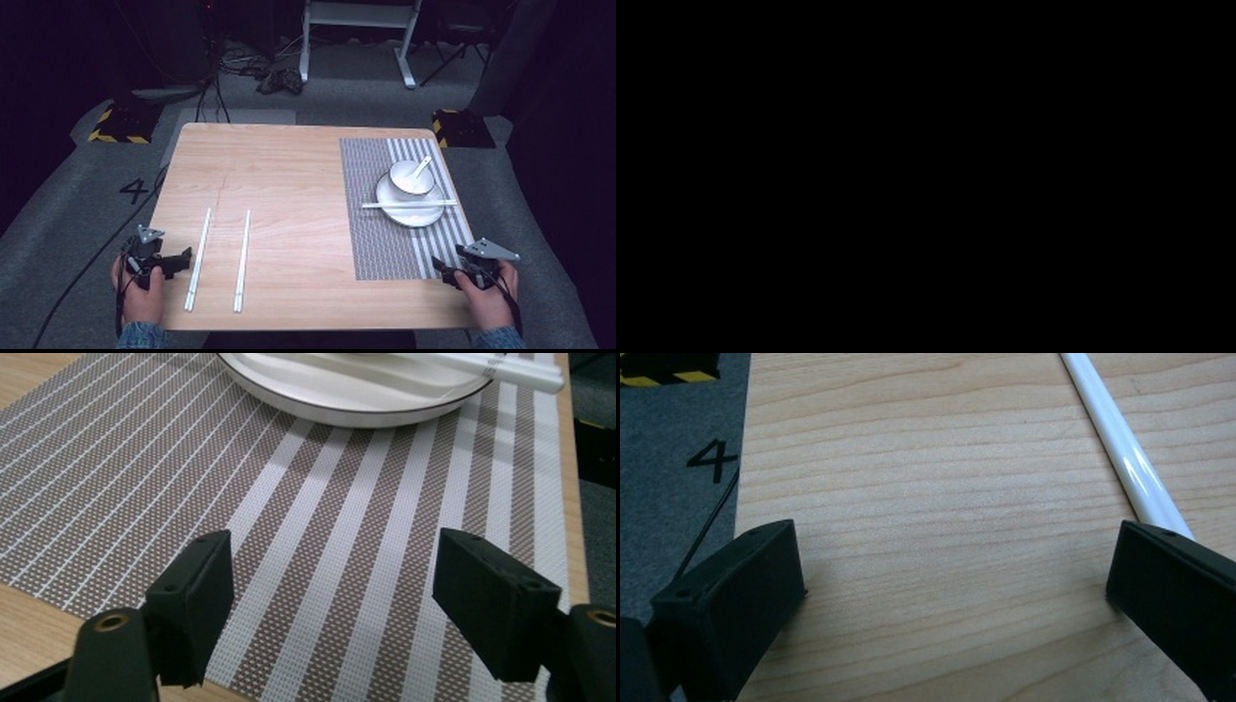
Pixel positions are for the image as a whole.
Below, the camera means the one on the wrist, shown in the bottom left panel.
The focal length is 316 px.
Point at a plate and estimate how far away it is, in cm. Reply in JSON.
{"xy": [349, 393], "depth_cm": 19.2}
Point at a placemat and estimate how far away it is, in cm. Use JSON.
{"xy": [327, 521], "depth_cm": 14.9}
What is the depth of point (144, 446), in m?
0.168
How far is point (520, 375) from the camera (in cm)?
15.7
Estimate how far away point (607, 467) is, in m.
1.092
